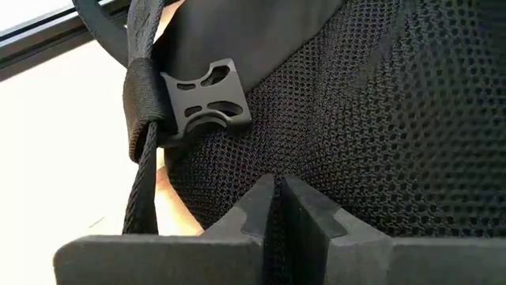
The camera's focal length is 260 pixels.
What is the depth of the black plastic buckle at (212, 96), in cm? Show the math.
Physical size ~ 3.1 cm
Edges: (172, 105), (242, 90)
Size in the image = sqrt((242 - 172)**2 + (105 - 90)**2) = 72 px
Distance from the camera = focal length * physical size / size in the image = 260 * 3.1 / 72 = 11.2 cm
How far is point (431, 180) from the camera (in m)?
0.088
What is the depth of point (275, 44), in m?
0.126
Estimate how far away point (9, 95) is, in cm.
17.6
